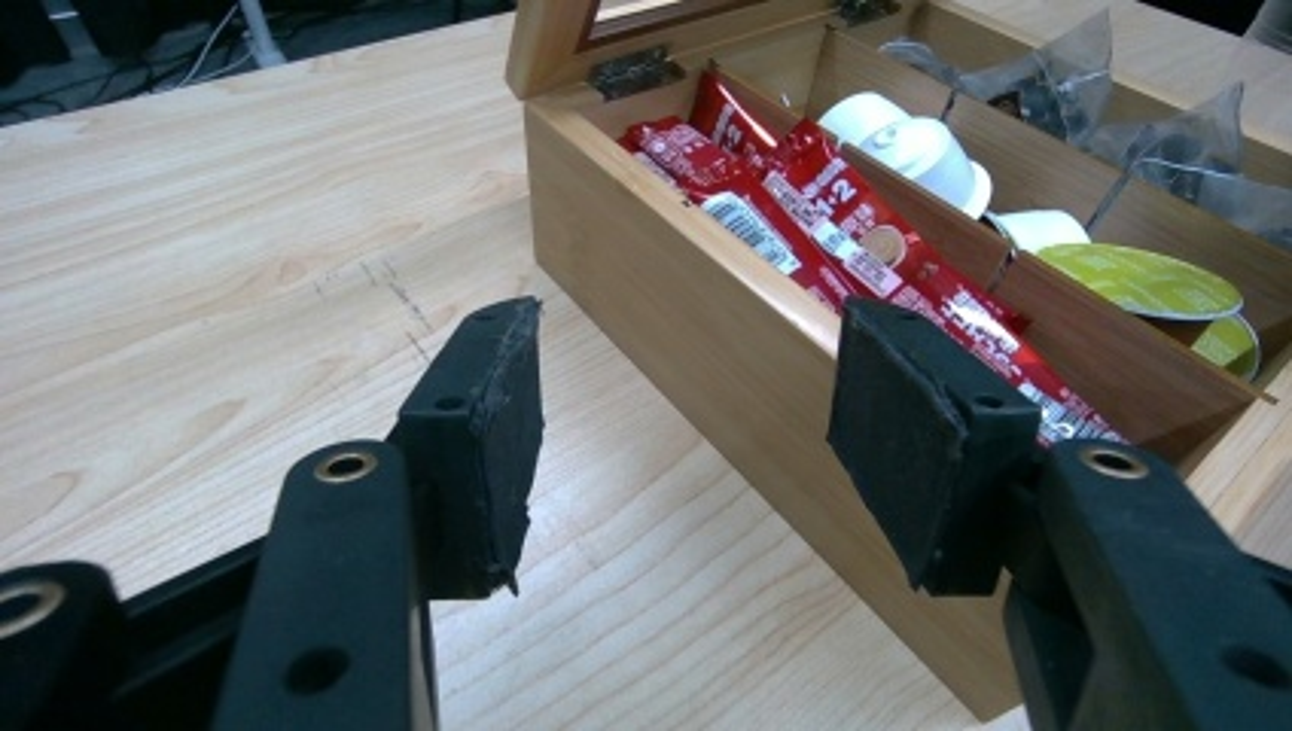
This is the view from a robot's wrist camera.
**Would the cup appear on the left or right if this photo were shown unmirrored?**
right

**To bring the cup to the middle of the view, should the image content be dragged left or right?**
left

